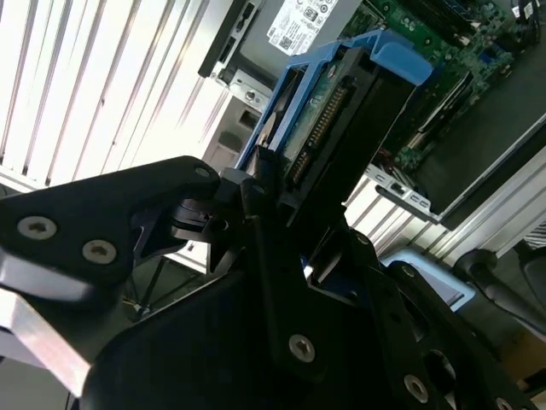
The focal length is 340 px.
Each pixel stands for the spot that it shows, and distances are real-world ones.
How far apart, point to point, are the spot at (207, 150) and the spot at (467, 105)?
0.409 m

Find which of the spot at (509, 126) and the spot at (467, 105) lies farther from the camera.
the spot at (467, 105)

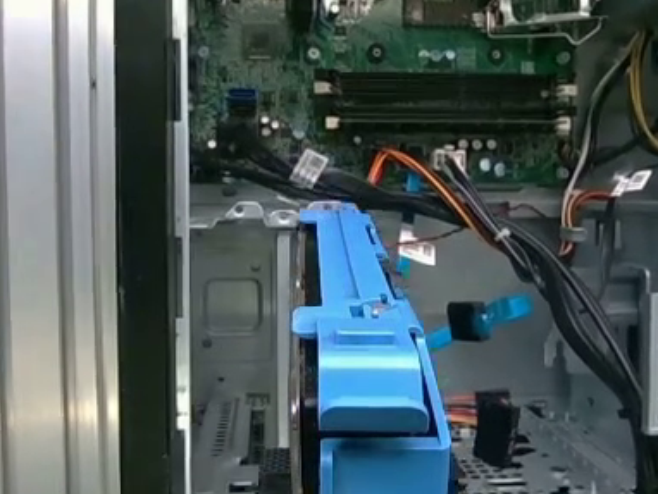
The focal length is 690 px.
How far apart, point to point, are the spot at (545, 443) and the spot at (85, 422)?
0.282 m

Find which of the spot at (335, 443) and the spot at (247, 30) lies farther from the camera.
the spot at (247, 30)

